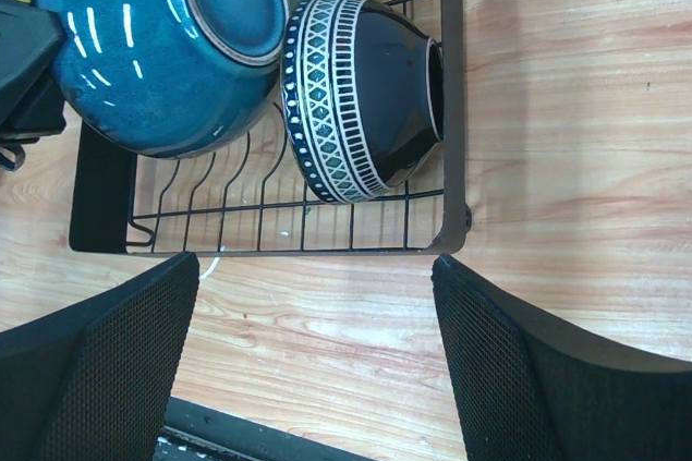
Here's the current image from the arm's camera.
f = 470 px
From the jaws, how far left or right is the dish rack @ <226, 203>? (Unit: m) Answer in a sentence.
To be in line with the dish rack @ <226, 203>, the fingertips should slide 0.080 meters left.

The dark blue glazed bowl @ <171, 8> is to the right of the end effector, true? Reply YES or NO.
NO

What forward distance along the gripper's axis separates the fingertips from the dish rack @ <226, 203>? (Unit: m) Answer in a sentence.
The forward distance from the fingertips along the approach axis to the dish rack @ <226, 203> is 0.161 meters.

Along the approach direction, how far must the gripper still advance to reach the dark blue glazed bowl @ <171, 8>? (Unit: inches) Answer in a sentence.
Counting only the direction the gripper points, the dark blue glazed bowl @ <171, 8> is ahead of the jaw tips by 3.6 inches.

